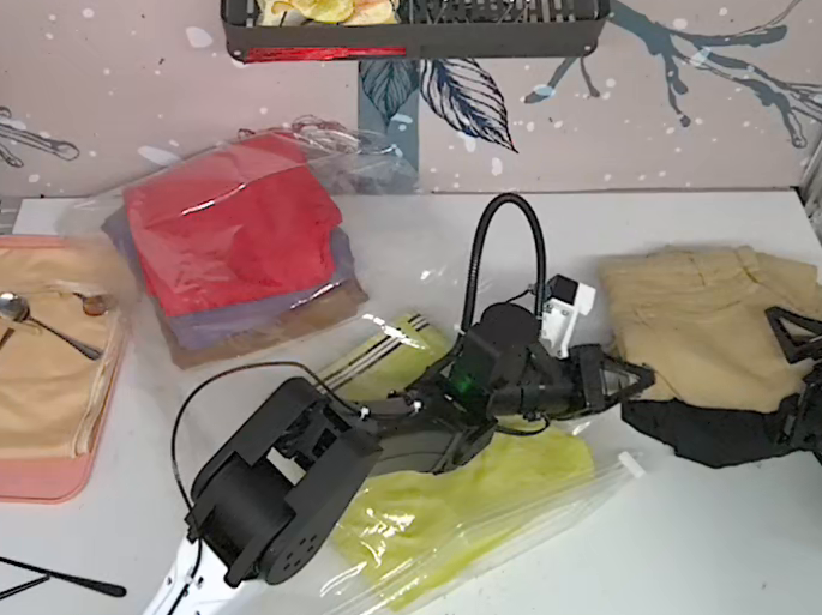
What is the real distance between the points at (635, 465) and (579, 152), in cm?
49.1
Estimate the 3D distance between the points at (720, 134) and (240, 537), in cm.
93.0
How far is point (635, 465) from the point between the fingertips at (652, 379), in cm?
9.2
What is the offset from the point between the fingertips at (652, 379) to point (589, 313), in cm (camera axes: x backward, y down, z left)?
-0.3, -7.0, 6.5
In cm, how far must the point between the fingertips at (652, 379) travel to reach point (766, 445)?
14.8
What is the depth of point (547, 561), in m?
0.90
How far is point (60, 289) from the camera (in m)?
1.12
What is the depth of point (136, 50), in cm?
110.3
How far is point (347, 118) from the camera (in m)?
1.20
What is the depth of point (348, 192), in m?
1.27
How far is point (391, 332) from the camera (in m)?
1.03
